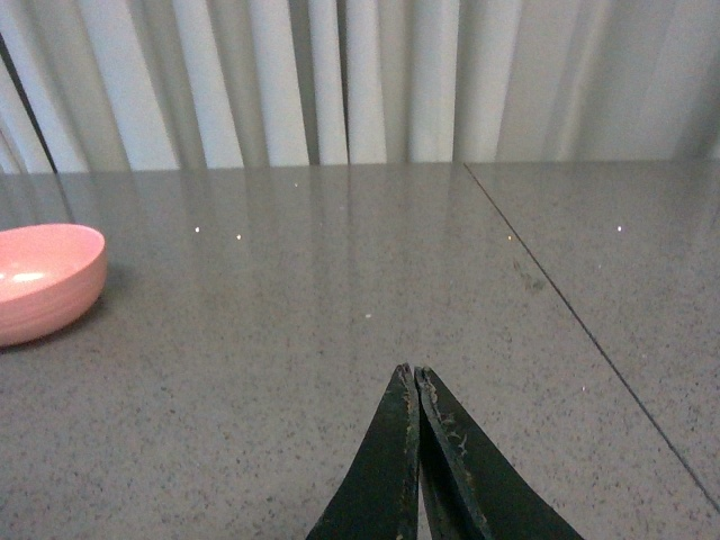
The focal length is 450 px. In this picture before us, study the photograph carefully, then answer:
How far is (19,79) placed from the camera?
65.6cm

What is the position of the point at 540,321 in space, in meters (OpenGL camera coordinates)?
(0.145, -0.037, -0.361)

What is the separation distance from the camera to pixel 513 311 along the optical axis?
373 millimetres

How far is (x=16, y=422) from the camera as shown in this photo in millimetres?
276

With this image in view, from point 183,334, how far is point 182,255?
14.1cm

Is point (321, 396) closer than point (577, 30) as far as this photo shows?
Yes

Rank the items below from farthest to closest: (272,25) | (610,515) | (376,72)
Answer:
(376,72)
(272,25)
(610,515)

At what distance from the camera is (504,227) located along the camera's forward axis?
0.514 m

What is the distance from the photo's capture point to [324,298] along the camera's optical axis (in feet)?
1.288

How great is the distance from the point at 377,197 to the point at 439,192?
0.086m

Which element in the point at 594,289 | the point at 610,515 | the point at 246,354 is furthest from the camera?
the point at 594,289

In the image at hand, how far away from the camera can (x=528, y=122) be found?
73.0 centimetres

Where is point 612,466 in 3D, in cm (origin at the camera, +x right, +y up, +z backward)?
(14.0, -10.6, -24.7)

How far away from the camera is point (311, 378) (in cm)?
30.7

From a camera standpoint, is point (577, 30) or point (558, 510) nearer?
point (558, 510)

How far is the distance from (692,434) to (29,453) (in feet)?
1.277

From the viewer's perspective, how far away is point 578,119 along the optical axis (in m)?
0.737

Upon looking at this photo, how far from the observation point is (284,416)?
27.8 cm

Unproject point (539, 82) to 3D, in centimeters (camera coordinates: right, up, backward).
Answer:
(28.0, 30.2, -69.7)

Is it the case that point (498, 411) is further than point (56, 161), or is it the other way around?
point (56, 161)

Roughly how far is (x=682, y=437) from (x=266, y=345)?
0.276 metres

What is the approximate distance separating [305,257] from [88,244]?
7.73 inches

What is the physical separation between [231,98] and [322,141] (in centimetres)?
15.1
